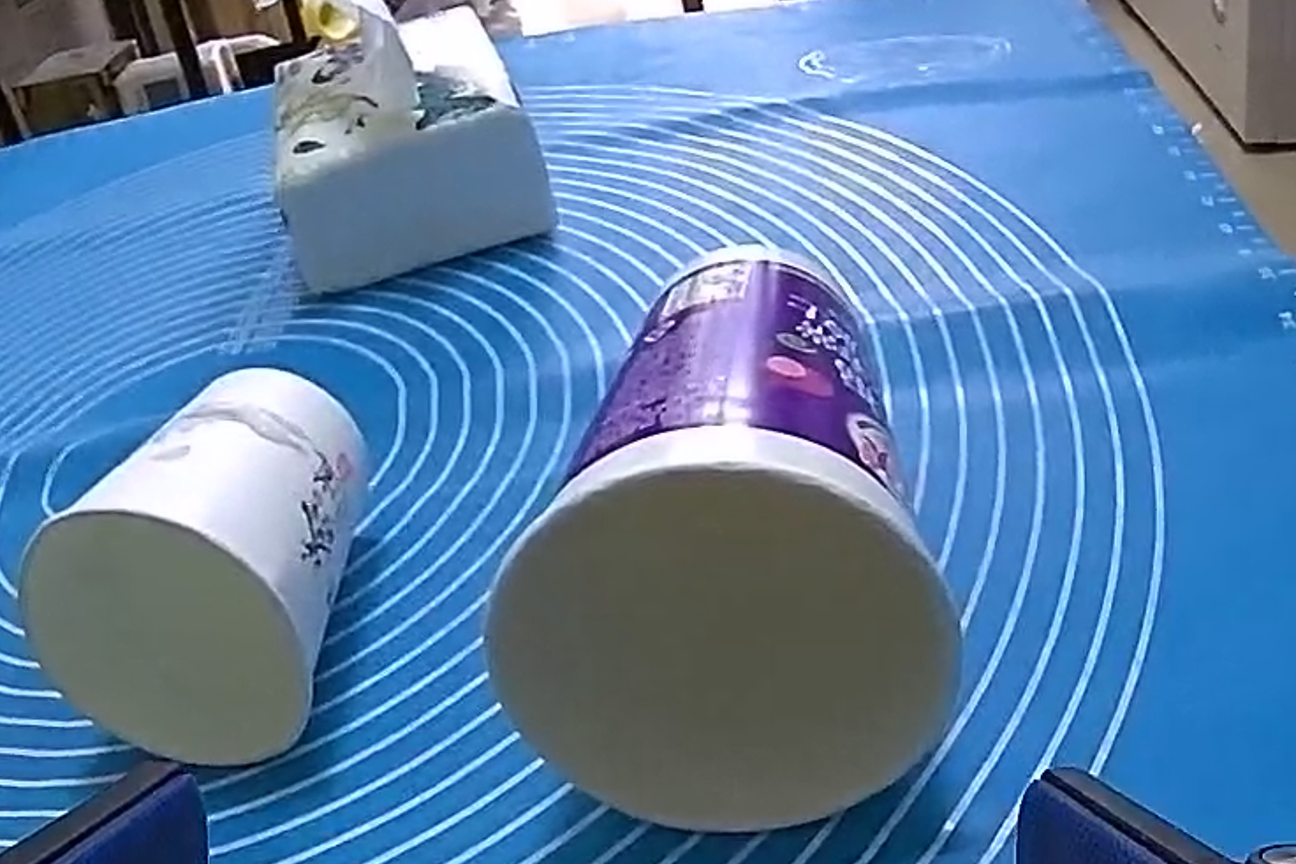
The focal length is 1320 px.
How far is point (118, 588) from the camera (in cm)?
24.9
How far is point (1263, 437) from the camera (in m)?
0.30
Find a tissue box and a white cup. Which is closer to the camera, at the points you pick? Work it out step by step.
Tissue box: pixel (460, 182), depth ≈ 42.4 cm
White cup: pixel (176, 595), depth ≈ 24.8 cm
Compare the depths: 24.8 < 42.4
Answer: white cup
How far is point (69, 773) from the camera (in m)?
0.28
